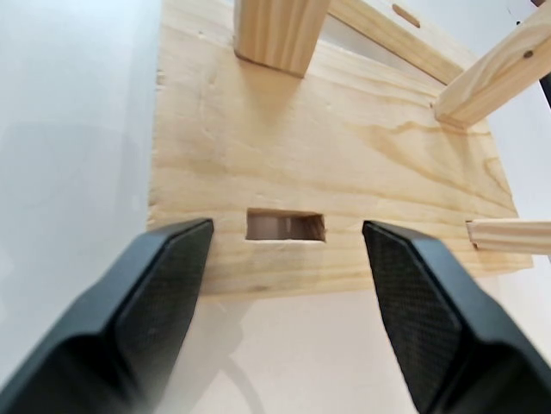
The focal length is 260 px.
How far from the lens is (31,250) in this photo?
0.297ft

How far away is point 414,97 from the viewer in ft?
0.585

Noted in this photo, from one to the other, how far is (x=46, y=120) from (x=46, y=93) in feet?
0.040

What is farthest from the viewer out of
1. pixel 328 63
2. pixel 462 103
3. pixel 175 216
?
pixel 462 103

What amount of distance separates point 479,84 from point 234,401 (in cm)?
23.2

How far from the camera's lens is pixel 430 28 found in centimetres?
21.2

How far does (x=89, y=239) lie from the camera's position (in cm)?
9.8

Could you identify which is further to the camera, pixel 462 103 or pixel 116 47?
pixel 462 103

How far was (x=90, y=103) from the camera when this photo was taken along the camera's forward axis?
110 mm

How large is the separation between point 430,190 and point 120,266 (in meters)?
0.166

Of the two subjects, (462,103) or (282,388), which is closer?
(282,388)

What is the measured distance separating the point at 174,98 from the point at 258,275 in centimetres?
7.6

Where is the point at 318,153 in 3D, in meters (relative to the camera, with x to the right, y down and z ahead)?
(0.018, -0.031, 0.127)

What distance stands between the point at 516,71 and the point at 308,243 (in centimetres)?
17.5

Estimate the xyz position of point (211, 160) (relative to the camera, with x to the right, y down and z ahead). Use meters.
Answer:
(-0.027, -0.023, 0.103)

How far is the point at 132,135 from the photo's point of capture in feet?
0.372

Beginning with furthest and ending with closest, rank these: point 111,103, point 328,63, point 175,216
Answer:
1. point 328,63
2. point 111,103
3. point 175,216

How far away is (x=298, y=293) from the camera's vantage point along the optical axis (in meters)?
0.107

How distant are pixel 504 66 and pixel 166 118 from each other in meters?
0.201

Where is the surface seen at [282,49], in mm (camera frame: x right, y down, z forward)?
(1, -76, 118)

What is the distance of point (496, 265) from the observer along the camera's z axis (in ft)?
0.567

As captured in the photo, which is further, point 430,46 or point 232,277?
point 430,46

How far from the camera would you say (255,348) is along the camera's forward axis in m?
0.116
